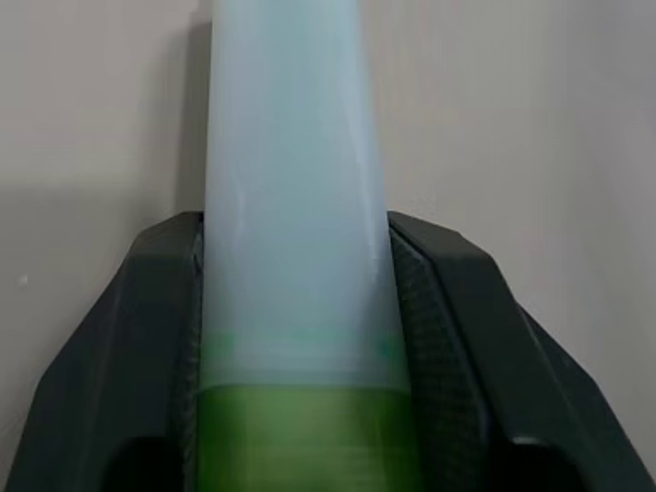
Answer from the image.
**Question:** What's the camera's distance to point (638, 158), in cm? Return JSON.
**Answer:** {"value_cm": 12.3}

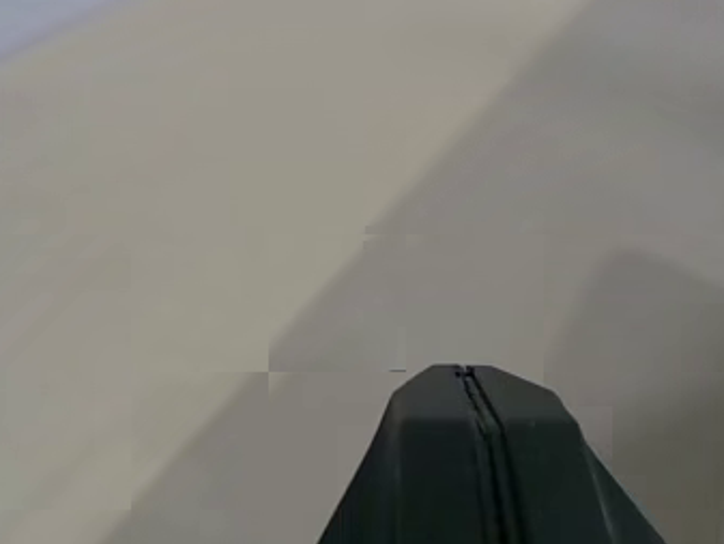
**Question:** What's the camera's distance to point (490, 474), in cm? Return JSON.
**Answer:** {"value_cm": 6.8}

